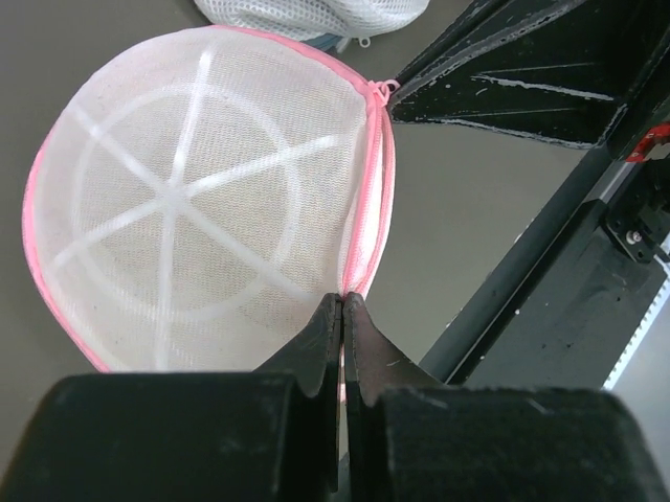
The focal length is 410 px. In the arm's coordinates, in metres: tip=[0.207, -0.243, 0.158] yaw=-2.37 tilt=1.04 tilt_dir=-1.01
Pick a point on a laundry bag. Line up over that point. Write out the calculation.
Laundry bag: at (210, 188)
Spot straight below the gripper: (277, 304)
Gap right in the image ≈ -0.048 m
Gap up in the image ≈ 0.042 m
Image right, in the arm's axes = (cos(yaw), sin(yaw)) = (cos(-2.37), sin(-2.37)) = (-0.717, -0.697)
Image up, in the arm's axes = (-sin(yaw), cos(yaw)) = (0.697, -0.717)
Move = gap right · image right + gap up · image up = -0.048 · (-0.717, -0.697) + 0.042 · (0.697, -0.717) = (0.064, 0.003) m
Target = tip + move = (0.207, -0.243) + (0.064, 0.003) = (0.271, -0.240) m
Distance to move = √(0.064² + 0.003²) = 0.064 m
Lined up already (within 0.02 m)? 0.064 ≥ 0.02, so no
